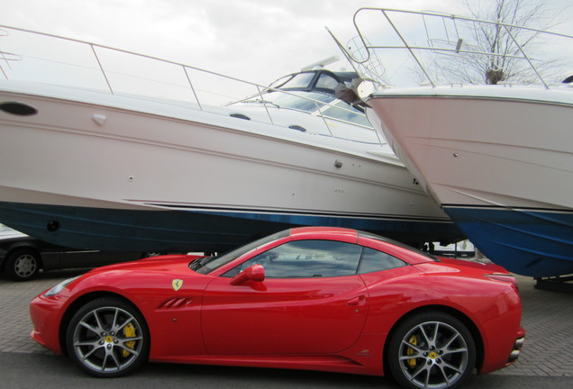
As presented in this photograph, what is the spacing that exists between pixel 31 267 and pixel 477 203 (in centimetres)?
736

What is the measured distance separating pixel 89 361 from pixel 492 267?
11.2 feet

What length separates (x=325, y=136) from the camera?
27.1 ft

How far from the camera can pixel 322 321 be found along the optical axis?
3.43 metres

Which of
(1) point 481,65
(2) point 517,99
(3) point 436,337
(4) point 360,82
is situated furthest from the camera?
(1) point 481,65

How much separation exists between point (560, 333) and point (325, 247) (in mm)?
3531

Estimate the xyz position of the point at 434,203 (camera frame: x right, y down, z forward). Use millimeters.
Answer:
(3073, 196, 9617)

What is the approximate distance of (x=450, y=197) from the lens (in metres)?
7.14

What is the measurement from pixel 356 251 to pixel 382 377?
1070 mm

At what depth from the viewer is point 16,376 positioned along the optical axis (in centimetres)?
351

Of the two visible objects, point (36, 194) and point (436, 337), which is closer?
point (436, 337)

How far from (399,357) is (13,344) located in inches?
136

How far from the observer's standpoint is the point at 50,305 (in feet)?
11.9

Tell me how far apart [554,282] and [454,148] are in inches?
144

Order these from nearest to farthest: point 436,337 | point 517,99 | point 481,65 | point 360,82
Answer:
point 436,337, point 517,99, point 360,82, point 481,65

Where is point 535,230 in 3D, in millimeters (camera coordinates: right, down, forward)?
(3824, 560, 7121)

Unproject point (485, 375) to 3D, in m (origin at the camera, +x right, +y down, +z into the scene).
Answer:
(1.70, 1.55, 3.96)

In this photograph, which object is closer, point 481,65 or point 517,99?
point 517,99

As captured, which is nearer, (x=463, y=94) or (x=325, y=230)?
(x=325, y=230)

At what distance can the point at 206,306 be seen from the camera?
3494 millimetres

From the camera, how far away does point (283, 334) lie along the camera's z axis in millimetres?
3455

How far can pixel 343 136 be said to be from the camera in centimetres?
904

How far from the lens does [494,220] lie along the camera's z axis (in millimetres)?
7121
